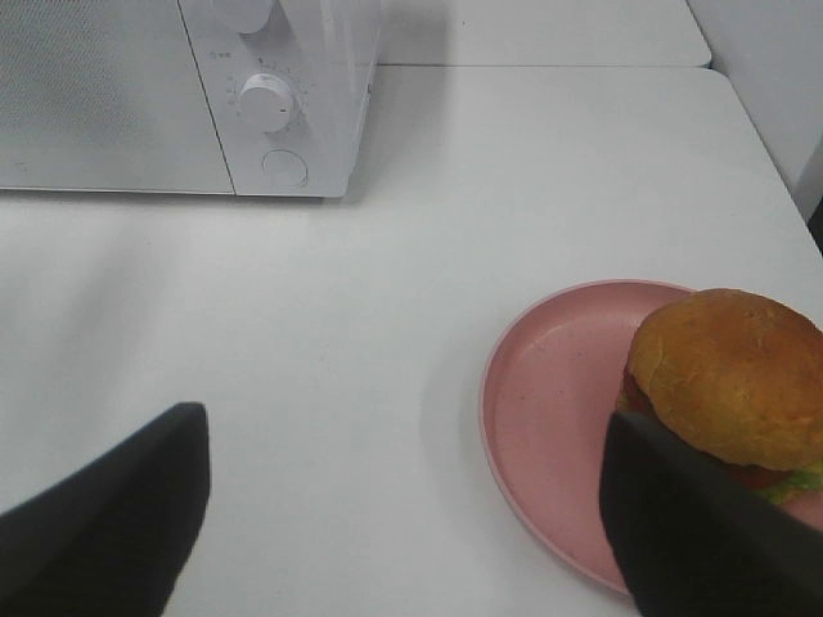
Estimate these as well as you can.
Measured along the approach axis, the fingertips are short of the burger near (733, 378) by 5.6in.
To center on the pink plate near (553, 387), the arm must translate right.
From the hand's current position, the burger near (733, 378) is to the right.
